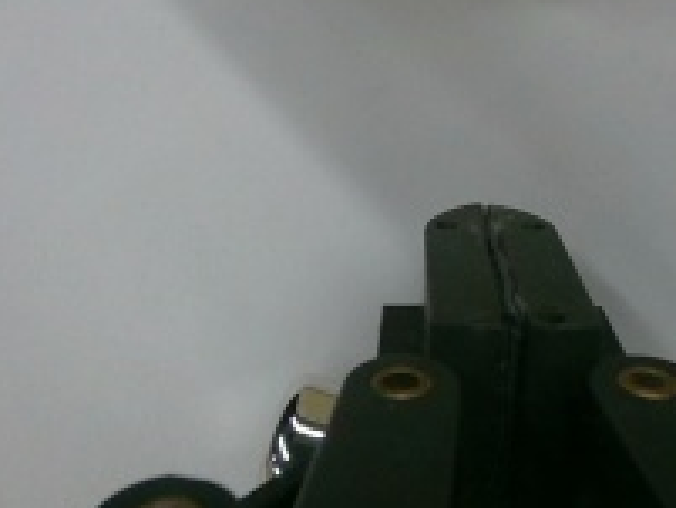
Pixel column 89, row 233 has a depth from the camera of 12.4 cm.
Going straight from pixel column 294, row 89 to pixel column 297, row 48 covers 0.8 cm.
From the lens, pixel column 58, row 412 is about 11.5 cm away.
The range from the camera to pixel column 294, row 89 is 12.9 cm.
